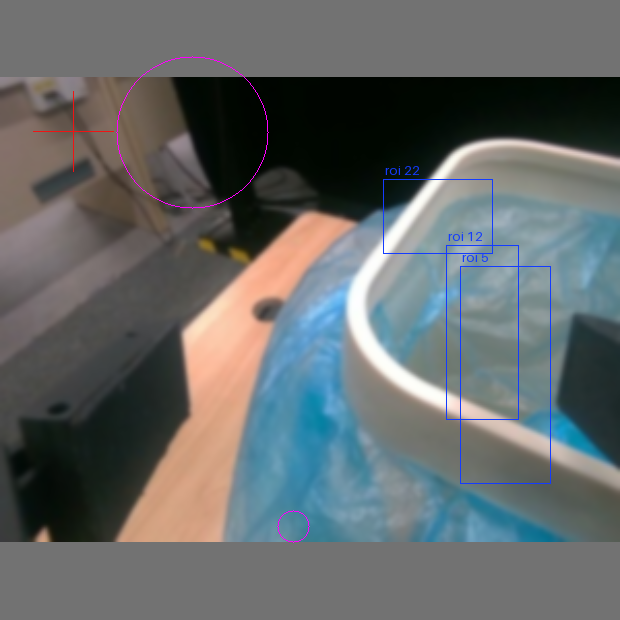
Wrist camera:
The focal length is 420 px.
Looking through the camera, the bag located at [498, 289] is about 20cm away.
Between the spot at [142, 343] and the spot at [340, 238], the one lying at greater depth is the spot at [340, 238].
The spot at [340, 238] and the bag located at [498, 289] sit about 8cm from each other.
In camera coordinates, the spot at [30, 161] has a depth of 128cm.
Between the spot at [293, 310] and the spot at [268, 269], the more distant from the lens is the spot at [268, 269].
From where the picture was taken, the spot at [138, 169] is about 159cm away.
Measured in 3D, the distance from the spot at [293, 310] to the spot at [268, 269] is 47cm.
